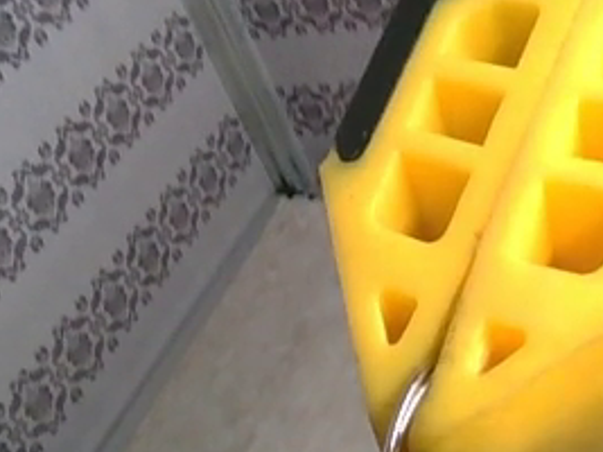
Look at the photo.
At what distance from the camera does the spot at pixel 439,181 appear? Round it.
11cm.
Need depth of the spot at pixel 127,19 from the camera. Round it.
88cm.
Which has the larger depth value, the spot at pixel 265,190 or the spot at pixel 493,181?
The spot at pixel 265,190.
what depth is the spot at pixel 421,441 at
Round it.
9cm.
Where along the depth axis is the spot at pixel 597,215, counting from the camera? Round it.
9cm.
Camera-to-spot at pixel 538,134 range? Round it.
10cm.
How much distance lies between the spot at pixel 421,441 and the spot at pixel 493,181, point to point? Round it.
3cm.
